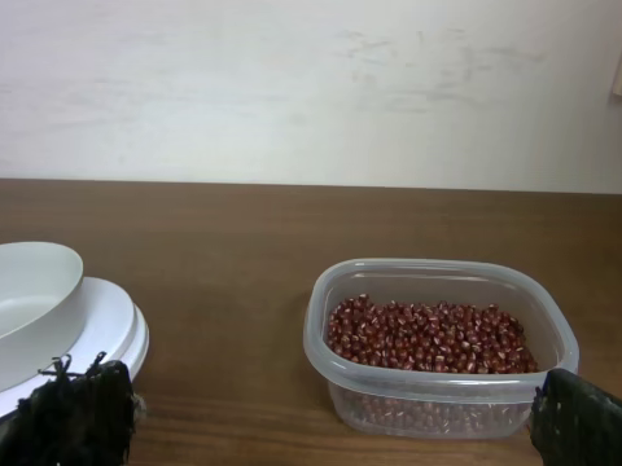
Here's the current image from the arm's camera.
gripper advance to level with the bowl at (4, 312):
0.18 metres
the bowl at (4, 312) side relative to gripper (left/right):
left
